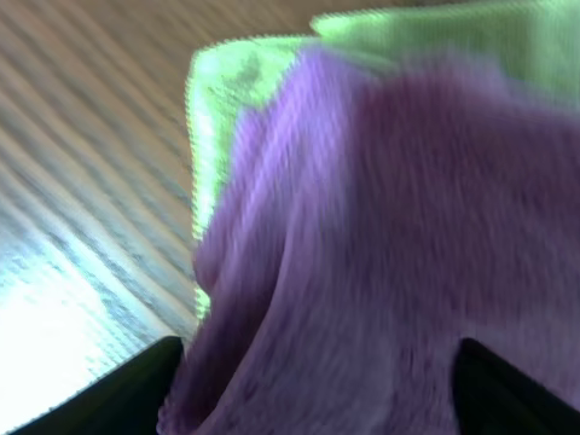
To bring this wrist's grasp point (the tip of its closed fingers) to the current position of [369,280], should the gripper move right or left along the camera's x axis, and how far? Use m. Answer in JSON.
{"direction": "right", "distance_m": 0.025}

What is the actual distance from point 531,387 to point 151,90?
162 millimetres

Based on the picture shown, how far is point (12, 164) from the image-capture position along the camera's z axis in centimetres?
15.9

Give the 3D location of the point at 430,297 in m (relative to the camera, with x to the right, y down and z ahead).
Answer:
(0.057, 0.032, 0.155)

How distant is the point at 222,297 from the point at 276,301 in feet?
0.070

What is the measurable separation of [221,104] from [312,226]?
0.204ft

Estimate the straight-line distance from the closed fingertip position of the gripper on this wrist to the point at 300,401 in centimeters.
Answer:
5.3

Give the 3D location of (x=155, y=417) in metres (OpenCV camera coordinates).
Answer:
(-0.028, 0.042, 0.083)

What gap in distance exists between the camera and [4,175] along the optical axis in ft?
0.520

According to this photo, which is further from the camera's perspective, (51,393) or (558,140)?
(51,393)

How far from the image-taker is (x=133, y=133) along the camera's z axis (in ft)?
0.539

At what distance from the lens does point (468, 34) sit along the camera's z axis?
15.2 cm

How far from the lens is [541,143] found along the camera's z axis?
0.475 ft

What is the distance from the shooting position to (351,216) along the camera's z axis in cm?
14.8

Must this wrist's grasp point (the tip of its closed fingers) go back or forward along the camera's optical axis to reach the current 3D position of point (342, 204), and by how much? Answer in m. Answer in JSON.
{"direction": "forward", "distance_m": 0.052}

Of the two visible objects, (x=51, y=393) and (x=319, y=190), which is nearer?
(x=319, y=190)

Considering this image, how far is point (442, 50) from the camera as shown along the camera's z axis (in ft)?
0.508

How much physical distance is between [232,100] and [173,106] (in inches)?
1.02

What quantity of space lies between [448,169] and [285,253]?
71 millimetres

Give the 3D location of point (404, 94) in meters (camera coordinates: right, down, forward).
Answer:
(0.043, -0.046, 0.146)

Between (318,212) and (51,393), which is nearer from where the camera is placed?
(318,212)

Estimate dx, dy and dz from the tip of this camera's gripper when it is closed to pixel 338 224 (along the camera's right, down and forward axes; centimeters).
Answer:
(1.3, -3.1, 5.2)

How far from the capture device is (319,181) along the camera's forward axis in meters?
0.145

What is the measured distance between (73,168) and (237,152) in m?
0.066

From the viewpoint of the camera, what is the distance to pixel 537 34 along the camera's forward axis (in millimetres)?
151
